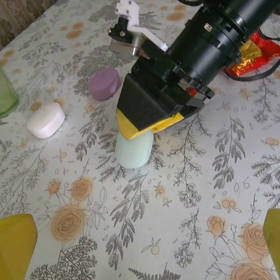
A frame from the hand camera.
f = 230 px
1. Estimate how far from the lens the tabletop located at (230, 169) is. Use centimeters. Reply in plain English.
The depth is 26.1cm.
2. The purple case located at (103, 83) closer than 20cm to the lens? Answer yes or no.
No
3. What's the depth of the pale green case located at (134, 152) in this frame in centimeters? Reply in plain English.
26.9cm, roughly.
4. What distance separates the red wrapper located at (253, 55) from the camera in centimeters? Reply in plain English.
Close to 34.6cm.
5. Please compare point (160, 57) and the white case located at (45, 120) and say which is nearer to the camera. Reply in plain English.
Point (160, 57) is the nearer one.
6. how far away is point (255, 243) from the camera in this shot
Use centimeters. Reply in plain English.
I'd say 21.1cm.
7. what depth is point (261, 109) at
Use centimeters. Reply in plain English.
I'd say 30.3cm.
